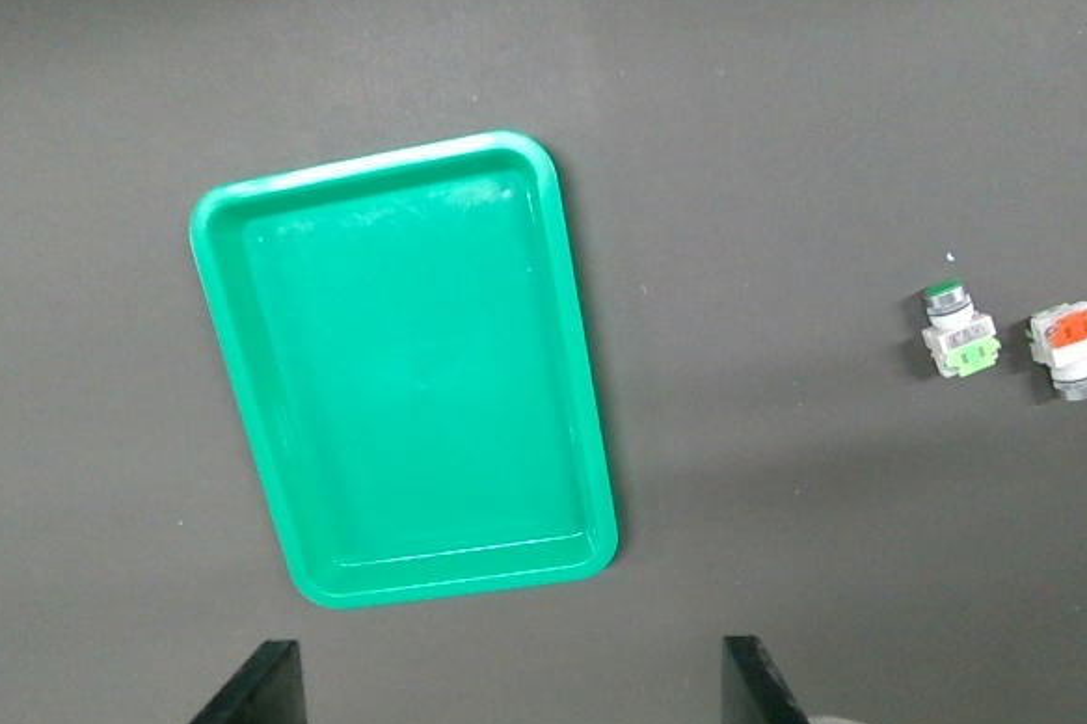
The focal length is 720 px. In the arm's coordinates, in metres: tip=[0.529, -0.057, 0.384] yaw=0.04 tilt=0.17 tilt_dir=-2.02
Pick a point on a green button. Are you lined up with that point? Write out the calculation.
Green button: at (955, 332)
Going straight down, the gripper lands at: (587, 380)
Gap right in the image ≈ 0.254 m
Gap up in the image ≈ 0.033 m
Image right, in the arm's axes = (cos(yaw), sin(yaw)) = (cos(0.04), sin(0.04)) = (0.999, 0.040)
Image up, in the arm's axes = (-sin(yaw), cos(yaw)) = (-0.040, 0.999)
Move = gap right * image right + gap up * image up = 0.254 * (0.999, 0.040) + 0.033 * (-0.040, 0.999) = (0.252, 0.043) m
Goal = tip + move = (0.529, -0.057) + (0.252, 0.043) = (0.781, -0.014) m
Distance to move = sqrt(0.252^2 + 0.043^2) = 0.256 m
Lined up (within 0.02 m)? 0.256 >= 0.02, so no
